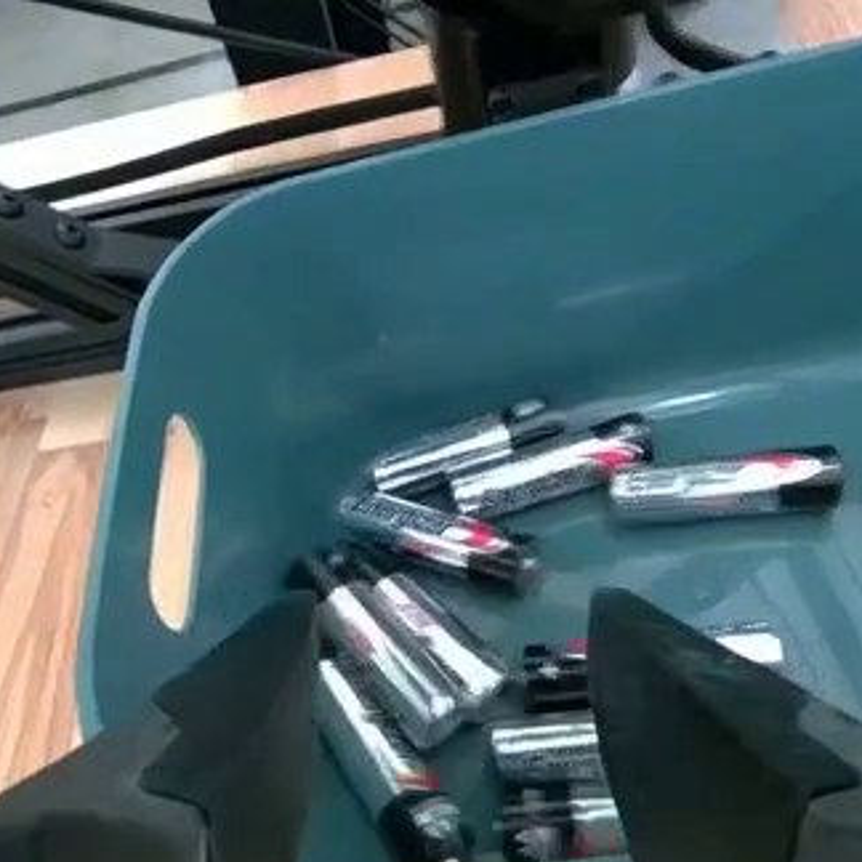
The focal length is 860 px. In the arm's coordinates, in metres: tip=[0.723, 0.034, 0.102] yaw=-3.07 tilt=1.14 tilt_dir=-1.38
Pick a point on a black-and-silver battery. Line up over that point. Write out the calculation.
Black-and-silver battery: at (392, 780)
Where the gripper would land: (518, 853)
Gap right in the image ~ -0.023 m
Gap up in the image ~ 0.016 m
Image right, in the arm's axes = (cos(yaw), sin(yaw)) = (cos(-3.07), sin(-3.07)) = (-0.997, -0.072)
Image up, in the arm's axes = (-sin(yaw), cos(yaw)) = (0.072, -0.997)
Move = gap right * image right + gap up * image up = -0.023 * (-0.997, -0.072) + 0.016 * (0.072, -0.997) = (0.024, -0.014) m
Goal = tip + move = (0.723, 0.034) + (0.024, -0.014) = (0.747, 0.020) m
Length of the move = sqrt(0.024**2 + (-0.014)**2) = 0.028 m
Already lined up (within 0.02 m)? 0.028 >= 0.02, so no
